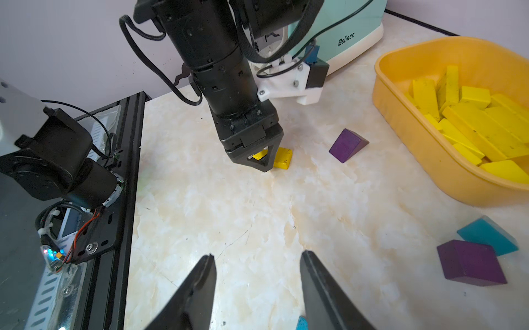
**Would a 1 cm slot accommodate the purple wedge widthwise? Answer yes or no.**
No.

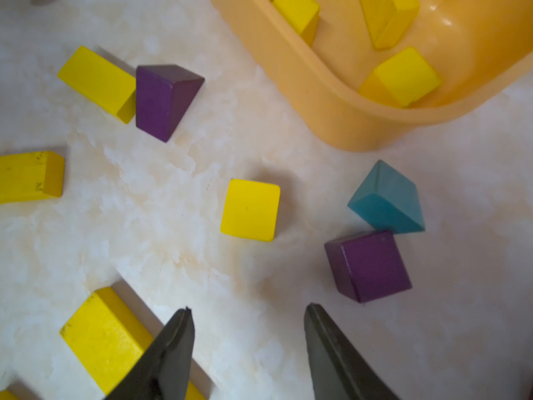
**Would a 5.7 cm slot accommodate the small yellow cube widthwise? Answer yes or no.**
Yes.

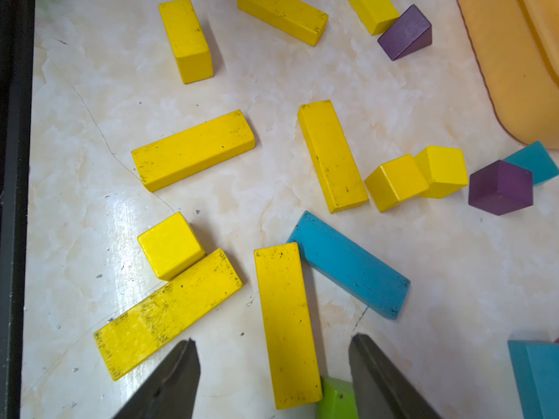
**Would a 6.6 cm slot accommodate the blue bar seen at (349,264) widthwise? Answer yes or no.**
Yes.

